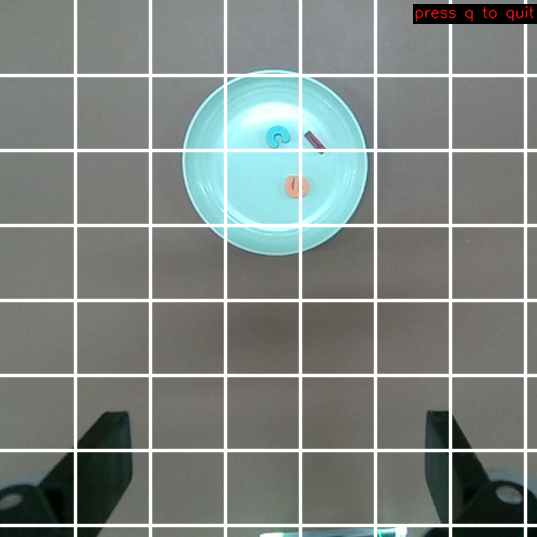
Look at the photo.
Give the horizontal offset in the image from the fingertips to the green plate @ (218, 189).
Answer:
left: 92 mm
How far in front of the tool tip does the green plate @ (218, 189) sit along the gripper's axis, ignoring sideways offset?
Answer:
~397 mm
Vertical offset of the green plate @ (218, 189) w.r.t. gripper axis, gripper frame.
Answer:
up: 76 mm
